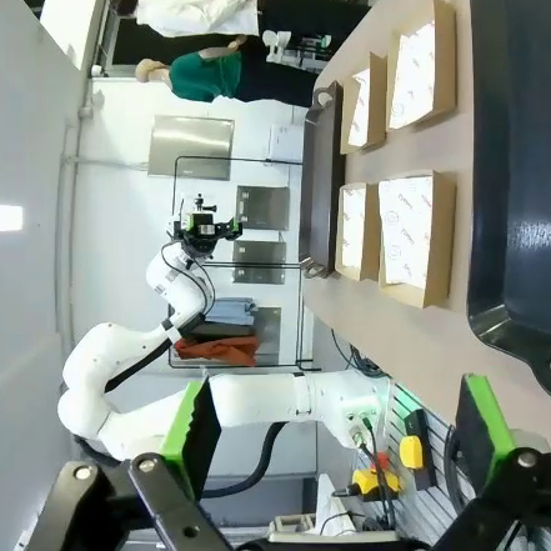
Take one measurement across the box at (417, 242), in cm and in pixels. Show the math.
True size ≈ 14.7 cm
Edge pixels: (417, 173), (417, 306)
Size in pixels = 306 - 173 = 133 px
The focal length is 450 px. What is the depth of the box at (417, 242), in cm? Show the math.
Distance = focal length · true size / size in pixels = 450 · 14.7 / 133 = 49.7 cm
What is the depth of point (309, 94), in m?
2.799
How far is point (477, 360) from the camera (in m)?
0.396
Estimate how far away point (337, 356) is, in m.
3.635
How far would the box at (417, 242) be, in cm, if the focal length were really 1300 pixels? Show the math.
Distance = focal length · true size / size in pixels = 1300 · 14.7 / 133 = 143.7 cm
